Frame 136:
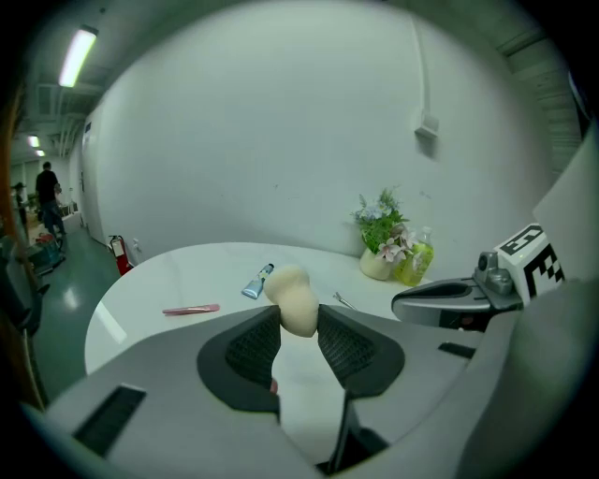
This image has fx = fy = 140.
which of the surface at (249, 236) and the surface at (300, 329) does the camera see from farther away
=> the surface at (249, 236)
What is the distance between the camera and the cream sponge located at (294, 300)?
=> 105 millimeters
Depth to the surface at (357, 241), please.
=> 545 millimeters
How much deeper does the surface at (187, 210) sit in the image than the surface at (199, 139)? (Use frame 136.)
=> 131 millimeters
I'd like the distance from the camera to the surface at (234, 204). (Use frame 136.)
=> 587 millimeters
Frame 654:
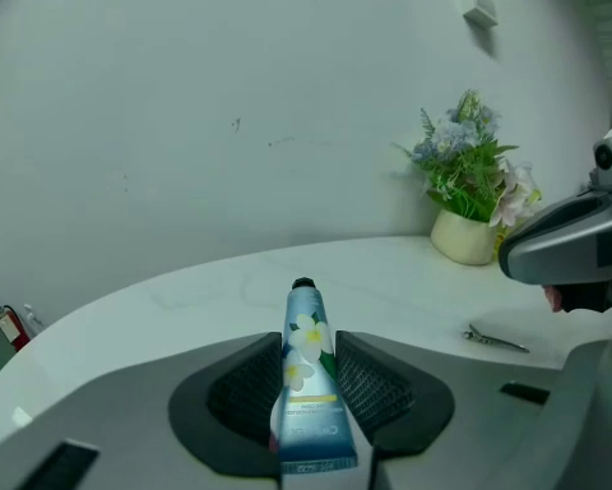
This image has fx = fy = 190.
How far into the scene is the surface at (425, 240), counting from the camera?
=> 375 millimeters
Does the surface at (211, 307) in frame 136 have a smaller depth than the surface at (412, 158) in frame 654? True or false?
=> true
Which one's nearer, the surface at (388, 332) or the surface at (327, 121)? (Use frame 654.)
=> the surface at (388, 332)
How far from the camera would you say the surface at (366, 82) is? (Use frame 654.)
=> 274 millimeters
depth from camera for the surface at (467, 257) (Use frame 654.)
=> 273 millimeters
